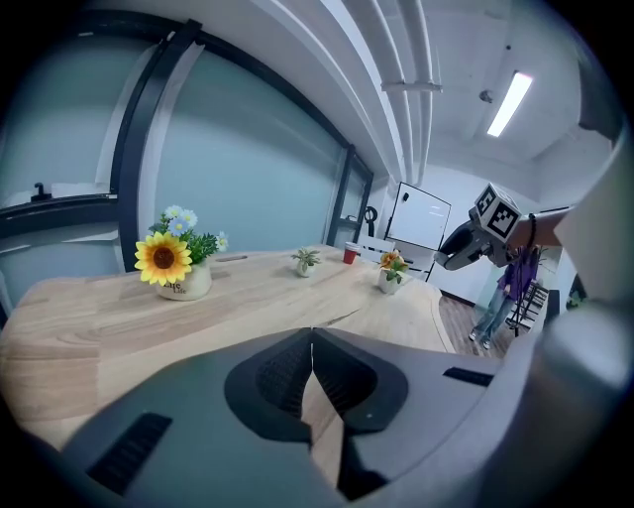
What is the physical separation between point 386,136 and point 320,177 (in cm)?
92.7

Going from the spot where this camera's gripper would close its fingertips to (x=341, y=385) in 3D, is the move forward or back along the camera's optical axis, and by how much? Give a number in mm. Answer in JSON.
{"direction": "back", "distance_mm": 39}

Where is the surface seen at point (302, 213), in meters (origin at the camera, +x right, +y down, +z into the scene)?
(-0.100, -0.365, 1.281)

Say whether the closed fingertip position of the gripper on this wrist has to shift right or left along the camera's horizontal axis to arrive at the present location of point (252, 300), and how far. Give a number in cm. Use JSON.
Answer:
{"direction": "left", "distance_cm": 14.8}

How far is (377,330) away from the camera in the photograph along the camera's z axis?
0.298 m

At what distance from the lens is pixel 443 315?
1.805m

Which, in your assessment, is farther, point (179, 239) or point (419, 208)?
point (419, 208)

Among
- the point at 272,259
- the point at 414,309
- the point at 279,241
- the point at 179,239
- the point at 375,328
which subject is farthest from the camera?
the point at 279,241

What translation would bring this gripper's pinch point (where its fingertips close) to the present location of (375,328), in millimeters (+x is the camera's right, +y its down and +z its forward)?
(132, 114, 193)

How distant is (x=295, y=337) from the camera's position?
92 millimetres

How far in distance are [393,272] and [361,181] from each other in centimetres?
199.5

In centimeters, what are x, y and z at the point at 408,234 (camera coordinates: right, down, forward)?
(154.1, -33.5, 217.7)

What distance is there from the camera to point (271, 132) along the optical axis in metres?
0.761

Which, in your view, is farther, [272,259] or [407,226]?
[407,226]

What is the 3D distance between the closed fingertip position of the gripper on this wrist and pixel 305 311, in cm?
22.7

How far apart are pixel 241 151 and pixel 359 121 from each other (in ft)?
3.069

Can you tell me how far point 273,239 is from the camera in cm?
111.7

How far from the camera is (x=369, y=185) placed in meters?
2.140

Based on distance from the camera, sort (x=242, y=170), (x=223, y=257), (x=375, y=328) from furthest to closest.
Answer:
(x=242, y=170) > (x=223, y=257) > (x=375, y=328)

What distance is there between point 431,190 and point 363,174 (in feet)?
5.437

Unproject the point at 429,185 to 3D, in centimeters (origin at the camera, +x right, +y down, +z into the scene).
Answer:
(227.5, -138.5, 234.4)

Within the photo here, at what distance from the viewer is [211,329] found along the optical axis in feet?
0.680

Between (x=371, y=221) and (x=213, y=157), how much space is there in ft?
4.826

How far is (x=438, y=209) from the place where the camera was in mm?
2043

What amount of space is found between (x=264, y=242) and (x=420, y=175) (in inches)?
106.27

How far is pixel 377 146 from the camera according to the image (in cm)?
131.9

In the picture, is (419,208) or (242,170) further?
(419,208)
